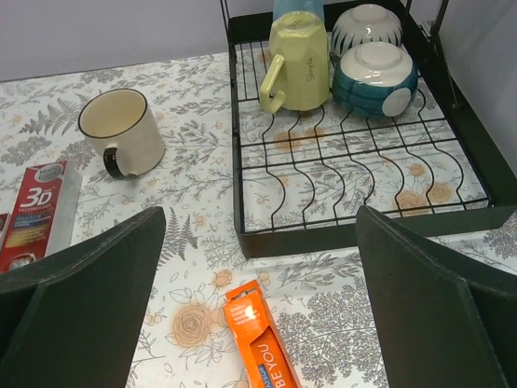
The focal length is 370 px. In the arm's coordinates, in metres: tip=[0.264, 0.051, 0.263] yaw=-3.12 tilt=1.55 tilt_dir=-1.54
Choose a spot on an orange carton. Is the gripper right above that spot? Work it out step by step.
Orange carton: at (266, 362)
Going straight down, the gripper lands at: (288, 350)
Error right in the image ≈ -0.018 m
Error up in the image ≈ -0.011 m
Image right, in the arm's axes = (cos(yaw), sin(yaw)) = (cos(-3.12), sin(-3.12)) = (-1.000, -0.022)
Image up, in the arm's axes = (-sin(yaw), cos(yaw)) = (0.022, -1.000)
Move = error right * image right + error up * image up = -0.018 * (-1.000, -0.022) + (-0.011) * (0.022, -1.000) = (0.018, 0.011) m
New position = tip + move = (0.264, 0.051) + (0.018, 0.011) = (0.282, 0.062) m
Distance to move = sqrt(0.018^2 + 0.011^2) = 0.021 m
Lined up (within 0.02 m)? 0.021 >= 0.02, so no
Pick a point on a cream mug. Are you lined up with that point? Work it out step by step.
Cream mug: at (117, 143)
Going straight down, the gripper lands at: (288, 350)
Error right in the image ≈ -0.193 m
Error up in the image ≈ 0.217 m
Image right, in the arm's axes = (cos(yaw), sin(yaw)) = (cos(-3.12), sin(-3.12)) = (-1.000, -0.022)
Image up, in the arm's axes = (-sin(yaw), cos(yaw)) = (0.022, -1.000)
Move = error right * image right + error up * image up = -0.193 * (-1.000, -0.022) + 0.217 * (0.022, -1.000) = (0.198, -0.213) m
New position = tip + move = (0.264, 0.051) + (0.198, -0.213) = (0.462, -0.162) m
Distance to move = sqrt(0.198^2 + (-0.213)^2) = 0.291 m
Lined up (within 0.02 m)? 0.291 >= 0.02, so no
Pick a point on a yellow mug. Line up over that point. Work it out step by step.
Yellow mug: at (295, 84)
Going straight down, the gripper lands at: (288, 350)
Error right in the image ≈ 0.024 m
Error up in the image ≈ 0.306 m
Image right, in the arm's axes = (cos(yaw), sin(yaw)) = (cos(-3.12), sin(-3.12)) = (-1.000, -0.022)
Image up, in the arm's axes = (-sin(yaw), cos(yaw)) = (0.022, -1.000)
Move = error right * image right + error up * image up = 0.024 * (-1.000, -0.022) + 0.306 * (0.022, -1.000) = (-0.017, -0.307) m
New position = tip + move = (0.264, 0.051) + (-0.017, -0.307) = (0.247, -0.256) m
Distance to move = sqrt((-0.017)^2 + (-0.307)^2) = 0.307 m
Lined up before the move (within 0.02 m)? 0.307 >= 0.02, so no
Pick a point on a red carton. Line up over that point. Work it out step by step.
Red carton: at (41, 224)
Going straight down, the gripper lands at: (288, 350)
Error right in the image ≈ -0.281 m
Error up in the image ≈ 0.132 m
Image right, in the arm's axes = (cos(yaw), sin(yaw)) = (cos(-3.12), sin(-3.12)) = (-1.000, -0.022)
Image up, in the arm's axes = (-sin(yaw), cos(yaw)) = (0.022, -1.000)
Move = error right * image right + error up * image up = -0.281 * (-1.000, -0.022) + 0.132 * (0.022, -1.000) = (0.284, -0.126) m
New position = tip + move = (0.264, 0.051) + (0.284, -0.126) = (0.548, -0.075) m
Distance to move = sqrt(0.284^2 + (-0.126)^2) = 0.311 m
Lined up before the move (within 0.02 m)? 0.311 >= 0.02, so no
